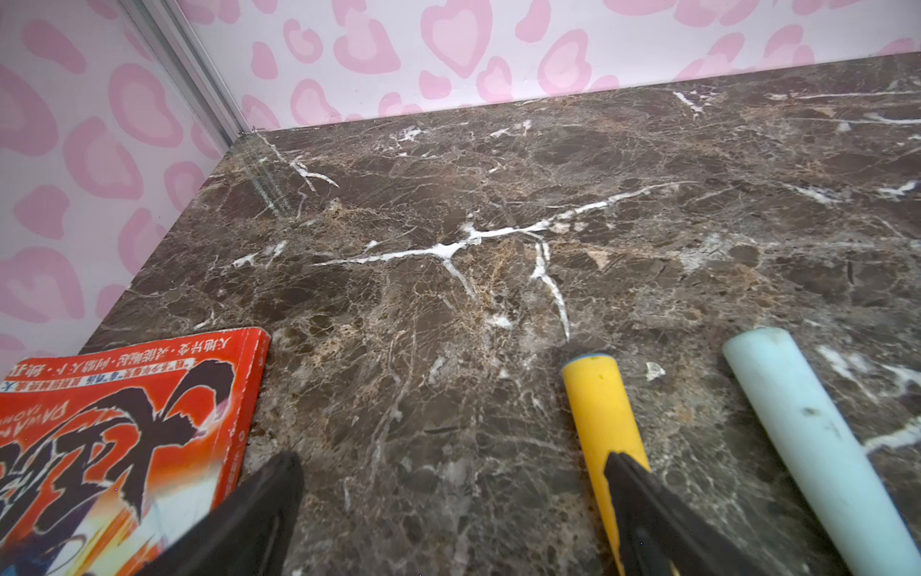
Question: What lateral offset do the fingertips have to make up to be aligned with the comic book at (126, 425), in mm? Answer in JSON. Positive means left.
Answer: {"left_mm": 169}

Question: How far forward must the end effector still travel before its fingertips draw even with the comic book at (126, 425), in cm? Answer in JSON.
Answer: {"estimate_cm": 5.8}

